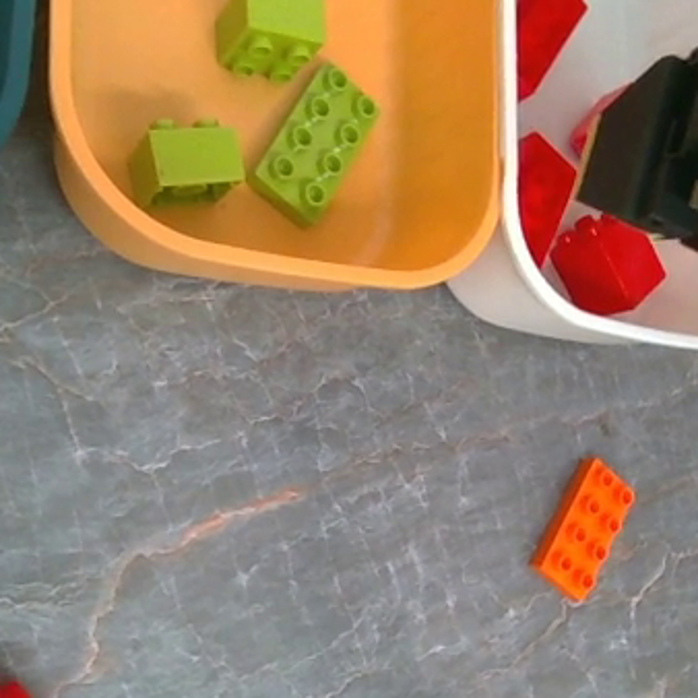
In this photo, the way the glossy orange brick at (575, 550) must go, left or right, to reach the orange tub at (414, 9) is left.
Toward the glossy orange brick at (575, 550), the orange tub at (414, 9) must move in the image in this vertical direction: down.
